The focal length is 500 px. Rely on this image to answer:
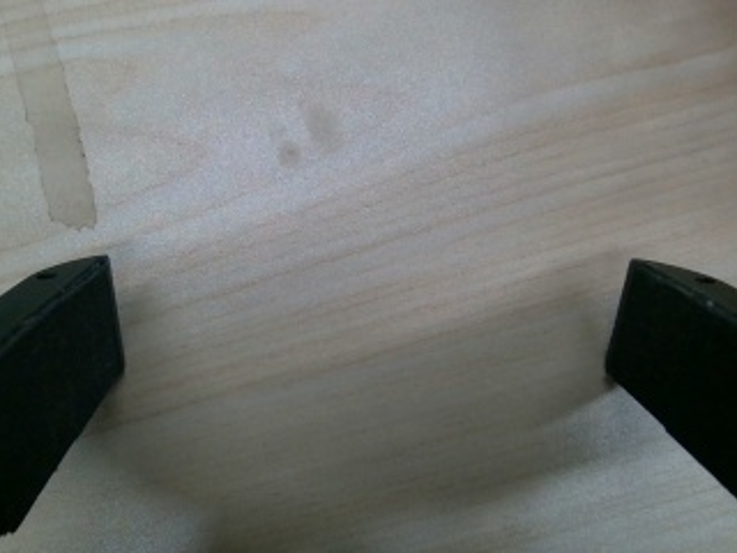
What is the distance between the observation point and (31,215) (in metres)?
0.094

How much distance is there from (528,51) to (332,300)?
67mm

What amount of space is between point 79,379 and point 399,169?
0.069 metres

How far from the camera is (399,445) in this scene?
0.314ft

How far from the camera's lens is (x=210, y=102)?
0.100 metres

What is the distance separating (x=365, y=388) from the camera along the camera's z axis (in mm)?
96

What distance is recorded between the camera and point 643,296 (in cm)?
8.2

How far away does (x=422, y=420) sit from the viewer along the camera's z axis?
97 millimetres

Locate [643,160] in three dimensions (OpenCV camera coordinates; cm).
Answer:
(5.6, -2.4, 10.7)

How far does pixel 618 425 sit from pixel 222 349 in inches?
3.06

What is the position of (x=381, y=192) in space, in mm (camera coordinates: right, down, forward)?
(2, -17, 101)

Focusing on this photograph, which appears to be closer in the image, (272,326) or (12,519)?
(12,519)

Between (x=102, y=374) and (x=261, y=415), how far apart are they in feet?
0.099

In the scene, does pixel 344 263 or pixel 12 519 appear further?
pixel 344 263

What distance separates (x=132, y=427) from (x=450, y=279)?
67mm

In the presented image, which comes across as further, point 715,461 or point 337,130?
point 337,130

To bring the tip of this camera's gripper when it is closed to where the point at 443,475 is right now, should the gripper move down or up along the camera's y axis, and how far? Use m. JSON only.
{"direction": "down", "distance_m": 0.036}

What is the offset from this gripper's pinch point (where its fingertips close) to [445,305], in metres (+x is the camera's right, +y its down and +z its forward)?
(0.013, 0.004, -0.012)

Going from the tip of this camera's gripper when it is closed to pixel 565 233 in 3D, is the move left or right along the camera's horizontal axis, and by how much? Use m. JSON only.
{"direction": "right", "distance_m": 0.038}

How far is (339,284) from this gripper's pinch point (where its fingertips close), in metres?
0.016

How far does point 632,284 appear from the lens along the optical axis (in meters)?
0.084

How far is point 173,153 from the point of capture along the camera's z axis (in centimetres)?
9.8

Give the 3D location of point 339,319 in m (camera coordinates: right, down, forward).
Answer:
(-0.006, 0.008, 0.097)

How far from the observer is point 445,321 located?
0.325 feet
